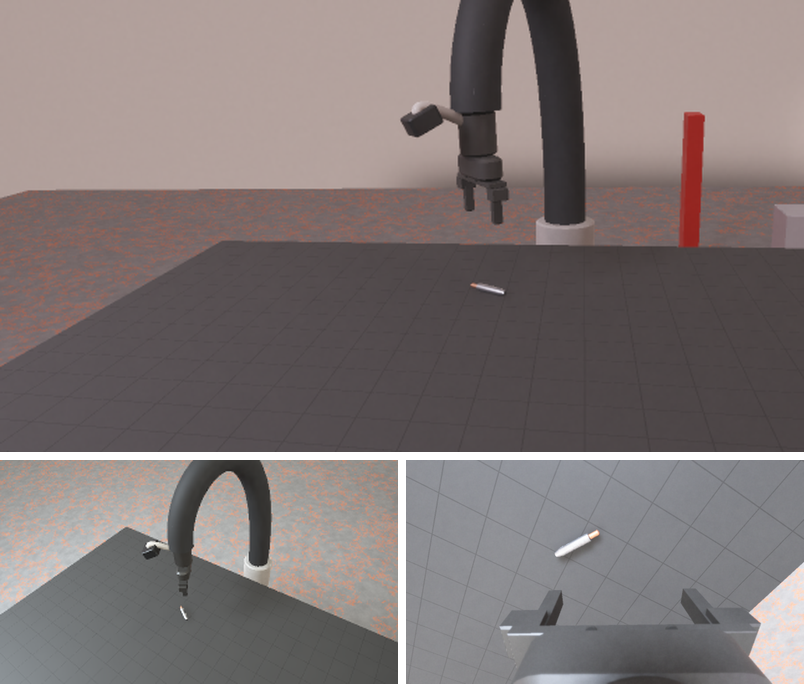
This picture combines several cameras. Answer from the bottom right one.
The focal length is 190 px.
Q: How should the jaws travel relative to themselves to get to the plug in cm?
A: I'd say 4.0 cm to the left, 1.6 cm up and 7.5 cm forward.
